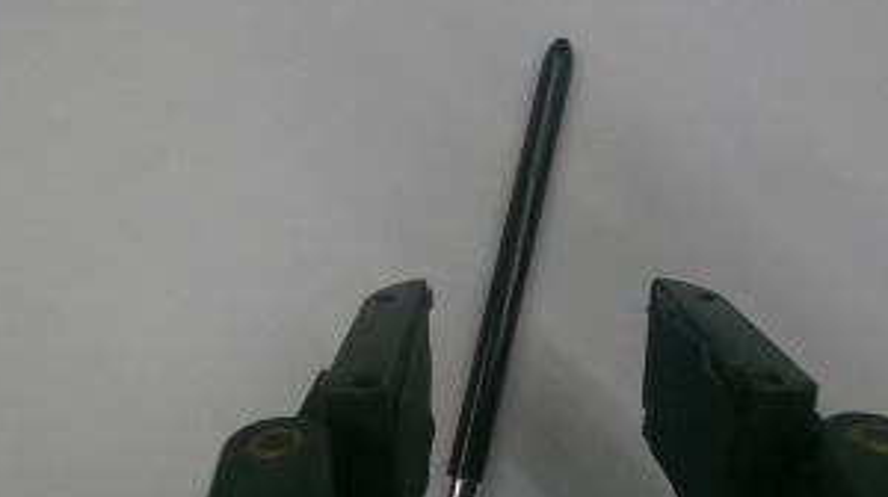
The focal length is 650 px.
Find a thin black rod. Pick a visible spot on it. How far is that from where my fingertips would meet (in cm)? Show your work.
Where the fingertips would meet: at (535, 327), depth ≈ 11.2 cm
Thin black rod: at (501, 315), depth ≈ 13.9 cm
Ahead = object depth - fingertip depth = 13.9 - 11.2 = 2.7 cm
Right of the fingertips ≈ -0.5 cm
Down from the fingertips ≈ -0.1 cm
Straight-line distance = √(ahead² + right² + down²) = √(2.7² + (-0.5)² + (-0.1)²) = 2.7 cm
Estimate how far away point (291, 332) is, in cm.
14.1
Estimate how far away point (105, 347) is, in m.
0.140
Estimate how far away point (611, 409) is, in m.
0.137
